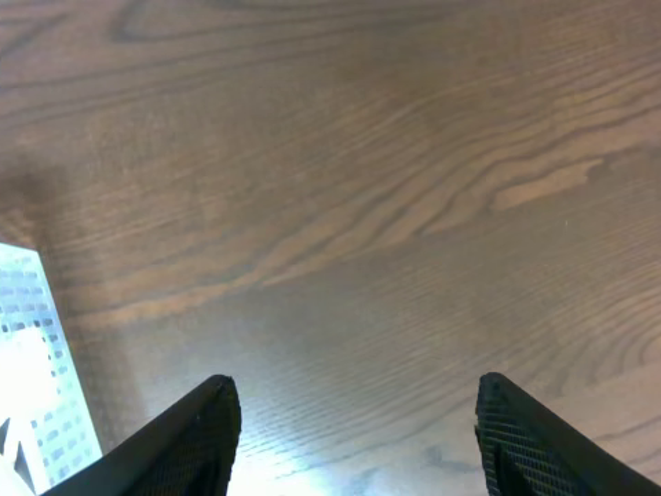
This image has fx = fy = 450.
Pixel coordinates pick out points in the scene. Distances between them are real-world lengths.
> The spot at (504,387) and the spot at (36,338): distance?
371 millimetres
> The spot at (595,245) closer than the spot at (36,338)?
no
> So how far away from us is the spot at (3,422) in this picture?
369 millimetres
